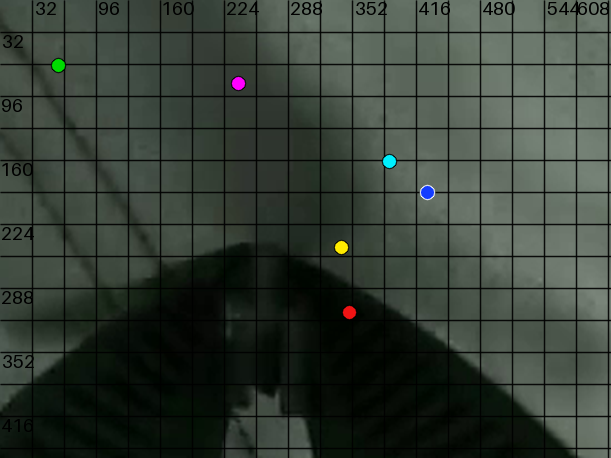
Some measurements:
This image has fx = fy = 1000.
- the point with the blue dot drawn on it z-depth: 13 centimetres
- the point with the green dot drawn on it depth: 11 centimetres
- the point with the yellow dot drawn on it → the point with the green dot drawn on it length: 4 centimetres
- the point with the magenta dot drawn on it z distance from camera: 11 centimetres
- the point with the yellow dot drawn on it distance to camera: 13 centimetres
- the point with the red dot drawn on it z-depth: 12 centimetres
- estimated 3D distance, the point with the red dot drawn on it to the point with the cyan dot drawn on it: 2 centimetres
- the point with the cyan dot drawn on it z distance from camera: 12 centimetres
